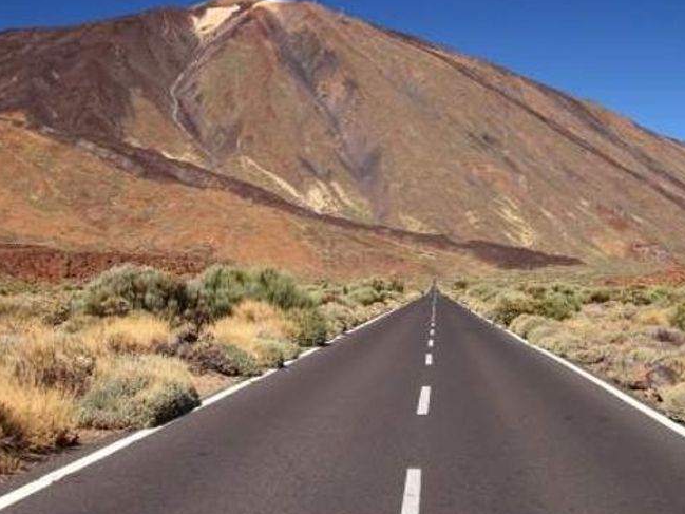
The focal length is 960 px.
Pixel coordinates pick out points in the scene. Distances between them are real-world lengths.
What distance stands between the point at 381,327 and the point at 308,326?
25.7 feet

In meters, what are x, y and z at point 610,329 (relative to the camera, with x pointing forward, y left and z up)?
(27.10, -7.43, -2.02)

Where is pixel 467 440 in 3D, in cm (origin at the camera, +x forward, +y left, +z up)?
(1044, -133, -197)

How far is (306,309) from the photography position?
95.6 feet

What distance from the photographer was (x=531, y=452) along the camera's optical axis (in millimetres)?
9786

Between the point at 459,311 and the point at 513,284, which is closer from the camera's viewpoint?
the point at 459,311

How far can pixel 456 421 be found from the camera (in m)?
11.8

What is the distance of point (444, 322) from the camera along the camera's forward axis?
36.5 meters

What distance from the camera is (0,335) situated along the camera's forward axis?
18409 millimetres

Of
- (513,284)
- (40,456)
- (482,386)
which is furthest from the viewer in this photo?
(513,284)

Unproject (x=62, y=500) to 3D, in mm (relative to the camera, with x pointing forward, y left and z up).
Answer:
(7461, 2185, -1905)

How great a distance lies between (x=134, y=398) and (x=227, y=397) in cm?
224

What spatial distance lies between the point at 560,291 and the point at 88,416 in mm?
41149

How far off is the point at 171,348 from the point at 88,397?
5.81 metres

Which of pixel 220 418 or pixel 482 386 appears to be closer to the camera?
pixel 220 418

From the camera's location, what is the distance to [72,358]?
14.0 m

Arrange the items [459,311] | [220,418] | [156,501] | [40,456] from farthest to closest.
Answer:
[459,311]
[220,418]
[40,456]
[156,501]

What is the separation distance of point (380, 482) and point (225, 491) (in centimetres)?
134

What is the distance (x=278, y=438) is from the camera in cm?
1038

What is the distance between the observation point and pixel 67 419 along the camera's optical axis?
1062 cm

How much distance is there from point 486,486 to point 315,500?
5.05 ft

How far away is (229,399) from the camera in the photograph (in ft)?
44.9

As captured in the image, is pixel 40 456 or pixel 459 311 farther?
pixel 459 311
